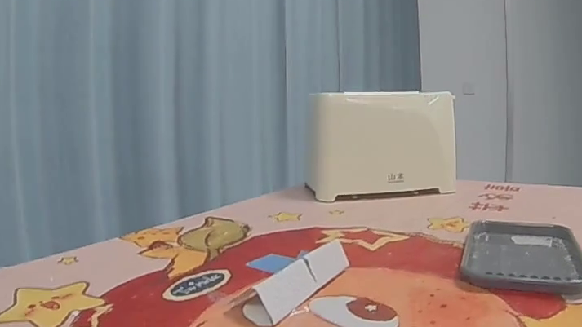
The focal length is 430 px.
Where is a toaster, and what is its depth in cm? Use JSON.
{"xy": [380, 143], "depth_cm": 62.1}
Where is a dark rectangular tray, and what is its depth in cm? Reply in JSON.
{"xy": [526, 258], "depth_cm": 35.3}
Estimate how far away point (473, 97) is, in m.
2.68
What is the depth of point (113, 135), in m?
0.98
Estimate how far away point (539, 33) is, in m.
2.42
